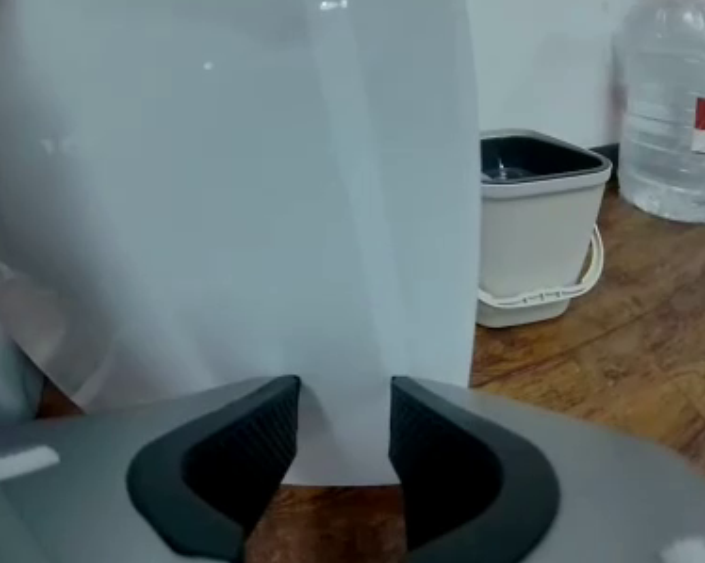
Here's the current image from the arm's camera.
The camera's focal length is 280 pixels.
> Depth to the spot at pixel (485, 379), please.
About 28.6 cm.
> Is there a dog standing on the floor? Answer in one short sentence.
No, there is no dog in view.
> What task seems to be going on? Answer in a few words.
Handling a white plastic sheet or bag
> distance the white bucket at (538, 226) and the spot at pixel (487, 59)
About 38.7 cm.
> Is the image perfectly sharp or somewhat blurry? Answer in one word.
Blurry
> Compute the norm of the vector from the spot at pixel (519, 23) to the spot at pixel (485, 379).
About 60.5 cm.
